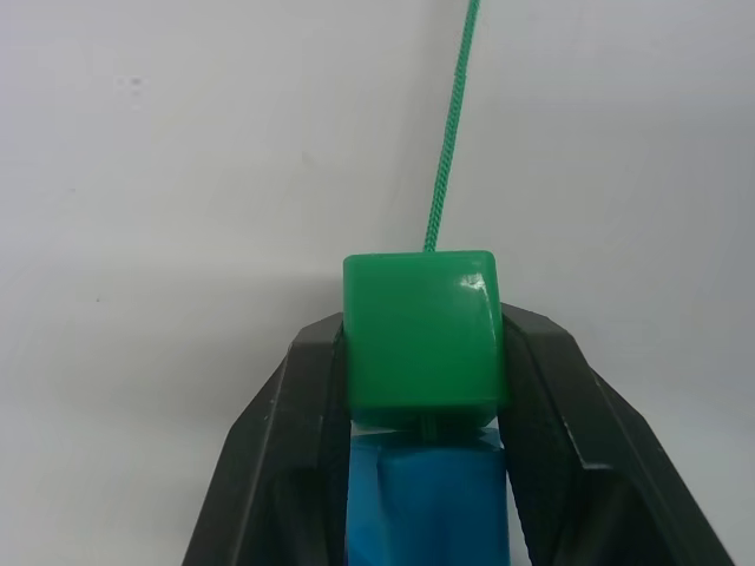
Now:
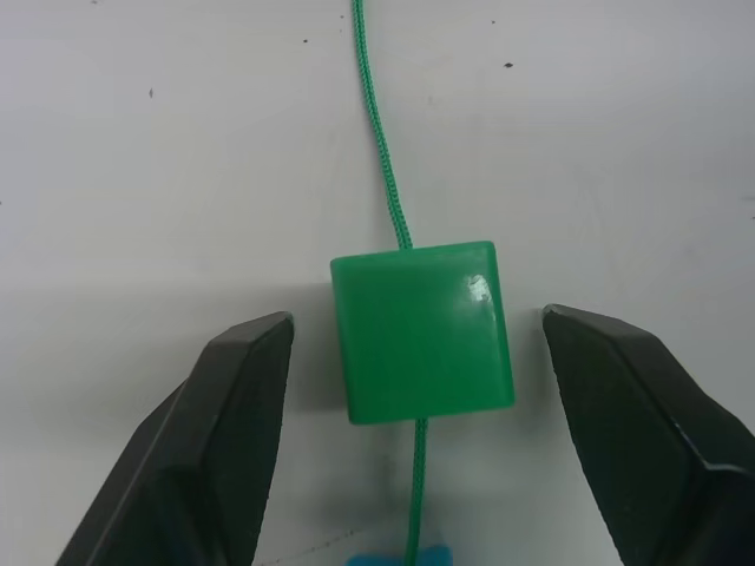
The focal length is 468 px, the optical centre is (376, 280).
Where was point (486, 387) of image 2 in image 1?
moved
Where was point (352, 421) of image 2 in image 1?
moved
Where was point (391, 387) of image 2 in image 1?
moved
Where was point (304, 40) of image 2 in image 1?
out of view
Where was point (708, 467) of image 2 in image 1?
on the gripper
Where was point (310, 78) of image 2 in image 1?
out of view
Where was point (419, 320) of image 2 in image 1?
moved
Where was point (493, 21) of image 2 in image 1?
out of view
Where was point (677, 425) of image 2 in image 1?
on the gripper
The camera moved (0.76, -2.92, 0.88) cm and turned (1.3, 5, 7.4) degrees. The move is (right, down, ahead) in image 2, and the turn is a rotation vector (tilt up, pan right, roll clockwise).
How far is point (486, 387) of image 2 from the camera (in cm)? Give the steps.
Same point in image 1: it moved, so can't triangulate
Estimated depth ≈ 8.2 cm
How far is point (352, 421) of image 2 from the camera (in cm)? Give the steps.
Same point in image 1: it moved, so can't triangulate
Estimated depth ≈ 8.1 cm
